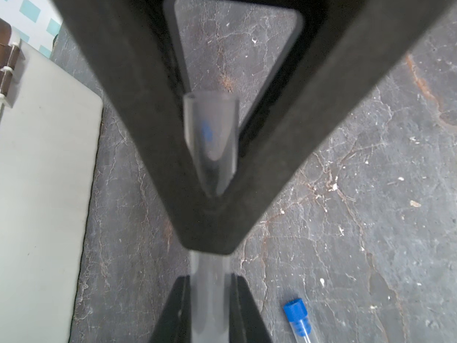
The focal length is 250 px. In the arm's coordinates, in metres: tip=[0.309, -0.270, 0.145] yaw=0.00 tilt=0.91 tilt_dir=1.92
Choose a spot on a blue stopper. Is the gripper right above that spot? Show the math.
Blue stopper: pixel (294, 308)
Spot straight below the gripper: (273, 271)
Gap right in the picture: about 0.016 m
Gap up in the picture: about -0.024 m
Picture right, in the arm's axes = (cos(yaw), sin(yaw)) = (cos(0.00), sin(0.00)) = (1.000, 0.000)
Picture up, in the arm's axes = (-sin(yaw), cos(yaw)) = (0.000, 1.000)
Move = gap right * picture right + gap up * picture up = 0.016 * (1.000, 0.000) + (-0.024) * (0.000, 1.000) = (0.016, -0.024) m
New position = tip + move = (0.309, -0.270) + (0.016, -0.024) = (0.325, -0.294) m
Length of the move = sqrt(0.016^2 + (-0.024)^2) = 0.029 m
Lined up (within 0.02 m)? 0.029 >= 0.02, so no
